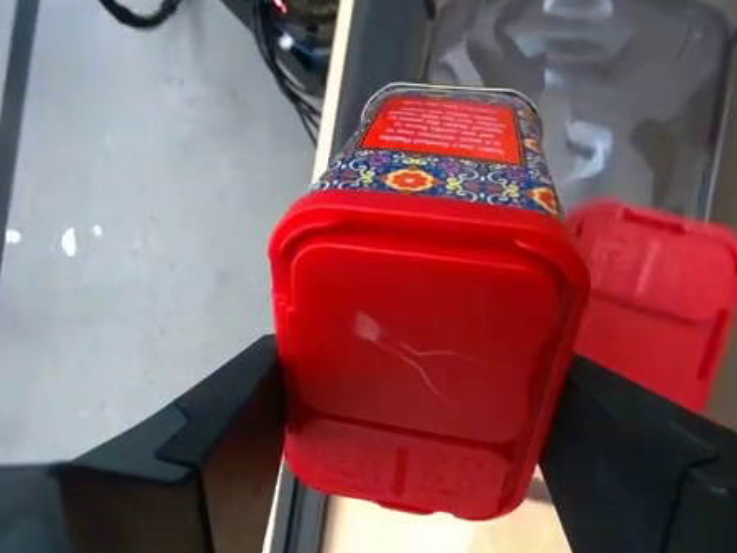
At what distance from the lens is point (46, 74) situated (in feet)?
4.200

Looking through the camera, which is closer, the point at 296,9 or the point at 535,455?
the point at 535,455

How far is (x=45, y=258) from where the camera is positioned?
4.166ft

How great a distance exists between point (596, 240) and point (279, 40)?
30.32 inches

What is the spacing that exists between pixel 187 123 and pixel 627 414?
125.7 cm

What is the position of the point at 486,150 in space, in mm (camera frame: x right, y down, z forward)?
(21, -23, 96)

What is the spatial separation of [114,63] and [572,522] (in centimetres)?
142.5

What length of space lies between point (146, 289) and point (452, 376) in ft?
4.066

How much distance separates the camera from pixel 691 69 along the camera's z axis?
0.705 ft

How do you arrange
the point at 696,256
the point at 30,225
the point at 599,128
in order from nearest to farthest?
the point at 696,256 → the point at 599,128 → the point at 30,225

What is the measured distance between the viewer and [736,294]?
0.444 ft

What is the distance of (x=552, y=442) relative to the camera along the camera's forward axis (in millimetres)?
92

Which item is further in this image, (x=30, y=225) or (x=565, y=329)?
(x=30, y=225)

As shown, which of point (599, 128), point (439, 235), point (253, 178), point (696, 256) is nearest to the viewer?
point (439, 235)

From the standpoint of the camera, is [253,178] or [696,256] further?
[253,178]

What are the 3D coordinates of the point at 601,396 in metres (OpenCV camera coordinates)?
(0.034, 0.017, 0.077)

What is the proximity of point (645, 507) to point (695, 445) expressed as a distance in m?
0.011

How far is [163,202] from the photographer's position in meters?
1.201

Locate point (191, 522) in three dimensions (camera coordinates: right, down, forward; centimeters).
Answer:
(-1.9, 2.6, 5.6)

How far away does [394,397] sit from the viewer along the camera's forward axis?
0.087 meters

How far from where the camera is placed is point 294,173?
3.723 ft

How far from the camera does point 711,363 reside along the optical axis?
5.36 inches

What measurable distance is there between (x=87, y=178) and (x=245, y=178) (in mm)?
409
